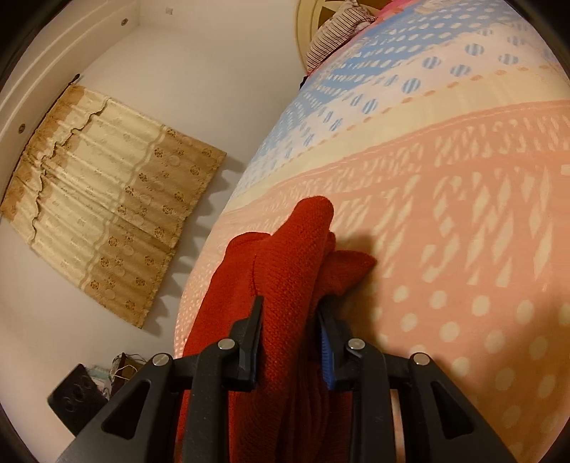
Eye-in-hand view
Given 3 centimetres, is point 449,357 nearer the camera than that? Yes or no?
No.
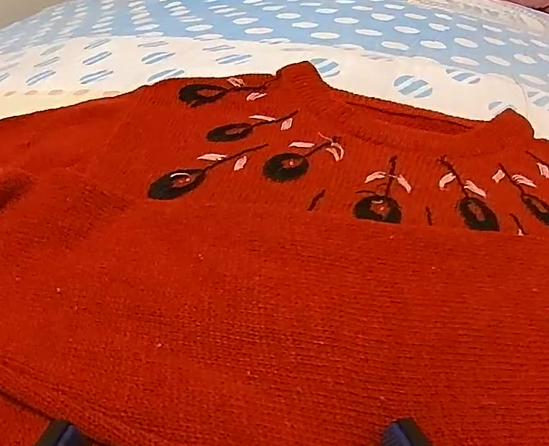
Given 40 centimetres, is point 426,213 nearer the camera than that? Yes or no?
Yes.
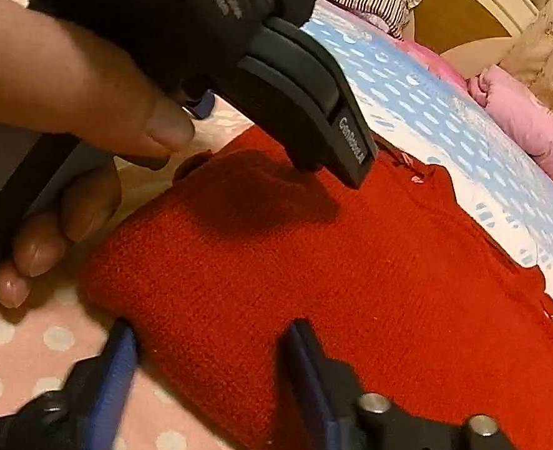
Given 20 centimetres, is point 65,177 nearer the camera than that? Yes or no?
Yes.
